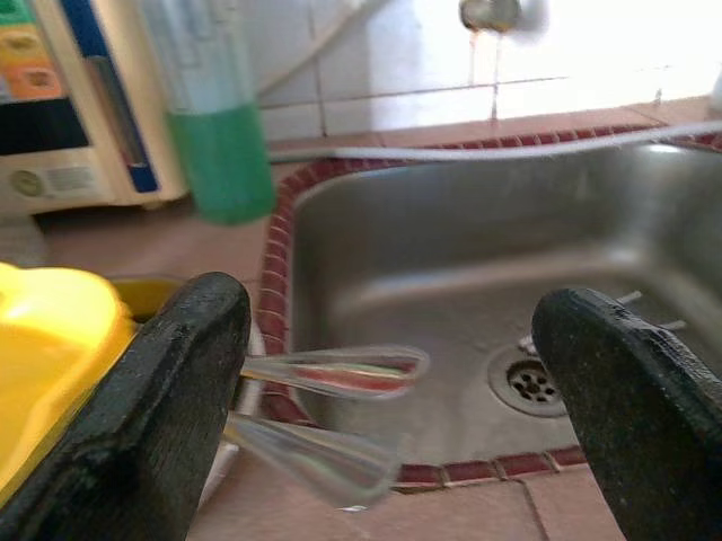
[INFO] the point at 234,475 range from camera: 162 millimetres.
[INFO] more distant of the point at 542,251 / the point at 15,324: The point at 542,251.
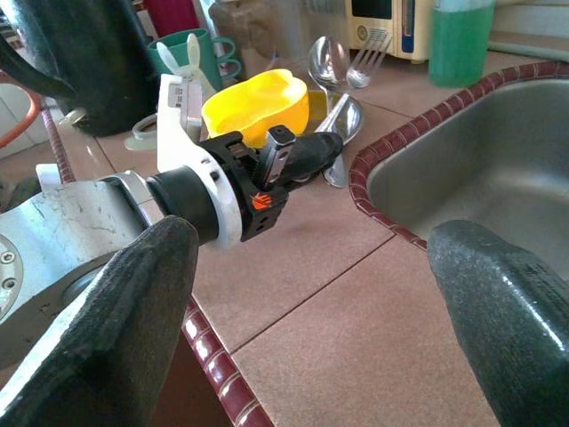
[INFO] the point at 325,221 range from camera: 277 millimetres.
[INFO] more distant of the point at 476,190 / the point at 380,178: The point at 476,190.
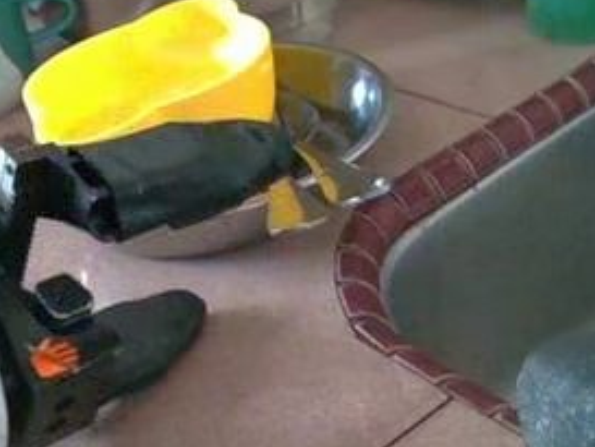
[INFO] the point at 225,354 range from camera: 288 millimetres.
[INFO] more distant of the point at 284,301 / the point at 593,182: The point at 593,182.
